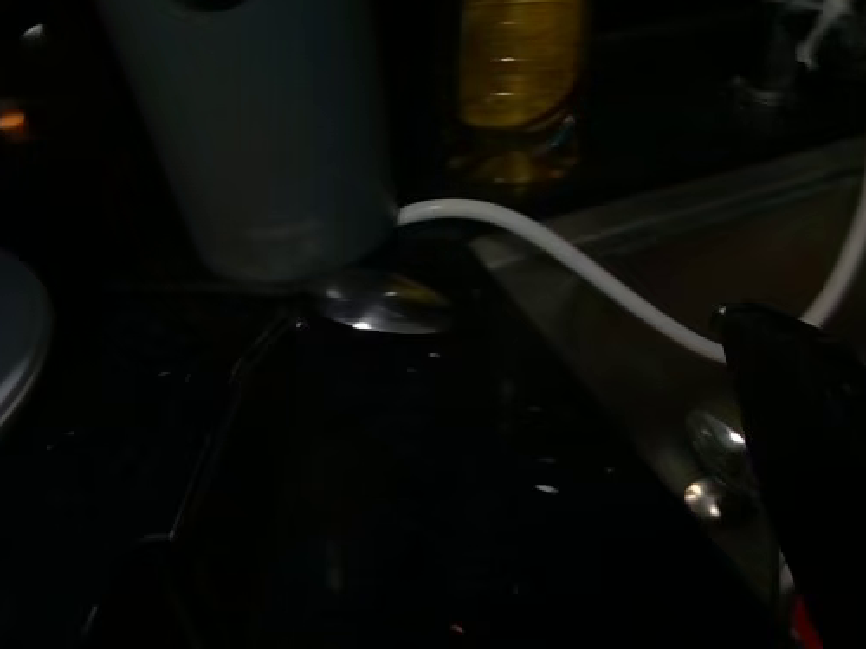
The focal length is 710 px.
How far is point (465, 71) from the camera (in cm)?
39.4
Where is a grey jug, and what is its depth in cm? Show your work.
Pixel: (229, 42)
Opposite edges: (118, 57), (371, 12)
Apparent size = √((371 − 118)² + (57 − 12)²) = 257 px
Physical size ≈ 10.5 cm
Depth = focal length × physical size / apparent size = 710 × 10.5 / 257 = 29.0 cm
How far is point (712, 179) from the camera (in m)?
0.437
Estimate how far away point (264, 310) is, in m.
0.323
